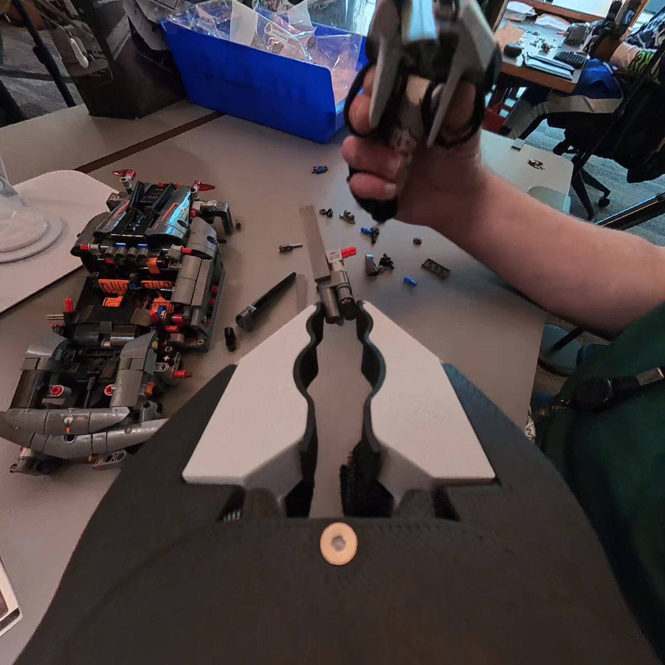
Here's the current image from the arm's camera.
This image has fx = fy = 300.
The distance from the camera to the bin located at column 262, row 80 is 46 cm.
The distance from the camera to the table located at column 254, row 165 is 45 cm.
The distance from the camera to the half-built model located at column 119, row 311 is 23 cm.
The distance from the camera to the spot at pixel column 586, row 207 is 186 cm.
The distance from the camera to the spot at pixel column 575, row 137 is 157 cm.
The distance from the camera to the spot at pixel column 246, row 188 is 41 cm.
